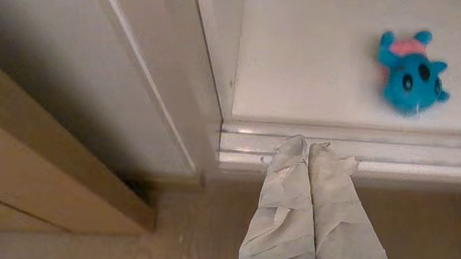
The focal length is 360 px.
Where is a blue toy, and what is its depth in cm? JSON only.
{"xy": [414, 90], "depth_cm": 64.7}
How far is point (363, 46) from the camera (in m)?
0.77
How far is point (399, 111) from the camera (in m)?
0.69
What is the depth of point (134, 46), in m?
0.37
